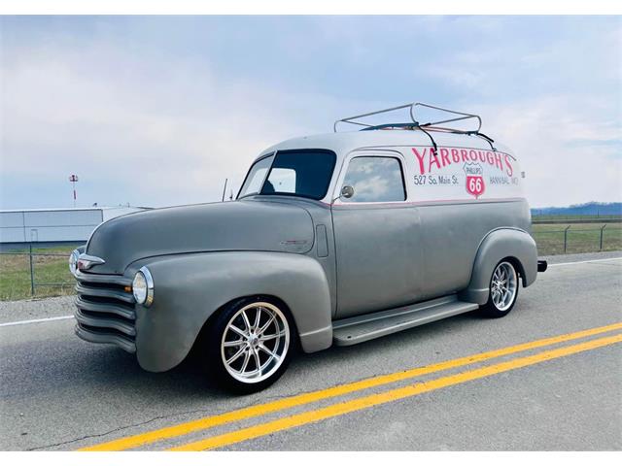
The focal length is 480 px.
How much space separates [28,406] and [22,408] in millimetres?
42

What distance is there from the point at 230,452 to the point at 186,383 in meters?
1.21

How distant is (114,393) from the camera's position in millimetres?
3928

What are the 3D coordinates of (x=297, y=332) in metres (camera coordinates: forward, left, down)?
(4.22, 0.12, 0.87)

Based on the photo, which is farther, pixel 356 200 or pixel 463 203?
pixel 463 203

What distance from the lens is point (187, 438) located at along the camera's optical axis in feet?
10.5

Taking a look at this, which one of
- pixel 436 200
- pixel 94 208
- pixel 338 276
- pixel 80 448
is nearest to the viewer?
pixel 80 448

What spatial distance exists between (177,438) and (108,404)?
2.81 ft

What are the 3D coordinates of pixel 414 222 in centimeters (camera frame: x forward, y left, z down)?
(526, -113, -11)

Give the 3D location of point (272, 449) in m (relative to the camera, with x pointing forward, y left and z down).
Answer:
(3.06, 0.24, 1.38)

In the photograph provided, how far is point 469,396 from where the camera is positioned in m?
3.81

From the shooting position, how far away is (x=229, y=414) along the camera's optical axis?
356 cm

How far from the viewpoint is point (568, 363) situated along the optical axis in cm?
454

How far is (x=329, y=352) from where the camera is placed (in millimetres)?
4883

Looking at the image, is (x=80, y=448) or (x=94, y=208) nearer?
(x=80, y=448)

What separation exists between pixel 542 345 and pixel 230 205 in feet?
11.7

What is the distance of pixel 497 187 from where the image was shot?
6.47m

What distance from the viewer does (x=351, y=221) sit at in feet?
15.5

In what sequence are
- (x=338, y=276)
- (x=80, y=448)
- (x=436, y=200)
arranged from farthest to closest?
(x=436, y=200), (x=338, y=276), (x=80, y=448)

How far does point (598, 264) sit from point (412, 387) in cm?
962

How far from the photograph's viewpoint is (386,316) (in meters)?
5.10

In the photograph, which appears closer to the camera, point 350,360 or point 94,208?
point 350,360

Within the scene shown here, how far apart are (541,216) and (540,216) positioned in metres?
1.24
